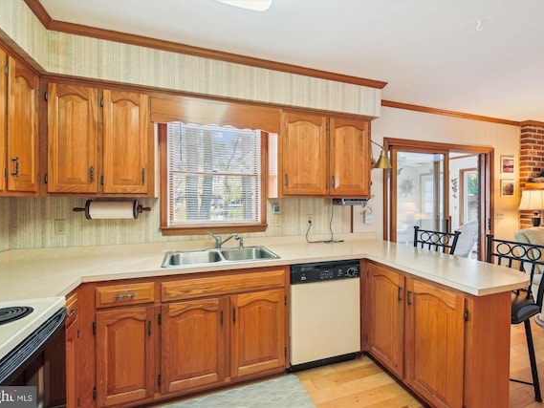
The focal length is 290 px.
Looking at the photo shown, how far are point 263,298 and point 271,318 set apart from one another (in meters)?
0.17

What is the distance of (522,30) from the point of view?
6.43 ft

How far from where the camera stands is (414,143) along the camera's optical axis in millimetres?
3453

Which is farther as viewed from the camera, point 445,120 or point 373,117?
point 445,120

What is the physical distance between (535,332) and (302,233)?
253cm

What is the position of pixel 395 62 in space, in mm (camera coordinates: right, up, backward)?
(1044, 1196, -2447)

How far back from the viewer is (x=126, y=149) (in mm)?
2130

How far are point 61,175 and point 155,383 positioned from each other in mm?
1511

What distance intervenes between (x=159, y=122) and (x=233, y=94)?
62 centimetres

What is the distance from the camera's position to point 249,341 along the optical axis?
209 cm

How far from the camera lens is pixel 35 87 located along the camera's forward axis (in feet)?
6.24

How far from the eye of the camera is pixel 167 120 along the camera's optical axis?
7.29 ft

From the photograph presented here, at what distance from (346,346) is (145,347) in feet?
4.94

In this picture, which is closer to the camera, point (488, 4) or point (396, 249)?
point (488, 4)

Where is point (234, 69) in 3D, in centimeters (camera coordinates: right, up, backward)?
(-30, 109, -235)

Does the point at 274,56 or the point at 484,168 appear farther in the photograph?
the point at 484,168

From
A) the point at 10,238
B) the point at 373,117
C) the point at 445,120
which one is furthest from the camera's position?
the point at 445,120

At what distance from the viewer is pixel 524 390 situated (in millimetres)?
2033

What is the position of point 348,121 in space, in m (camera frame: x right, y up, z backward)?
(0.73, 0.78, -2.75)

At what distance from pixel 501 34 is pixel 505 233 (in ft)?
10.1

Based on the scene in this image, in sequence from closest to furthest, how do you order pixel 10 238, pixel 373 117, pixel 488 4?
pixel 488 4 → pixel 10 238 → pixel 373 117

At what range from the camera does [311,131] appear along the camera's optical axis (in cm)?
262

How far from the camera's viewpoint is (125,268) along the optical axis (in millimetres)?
1891
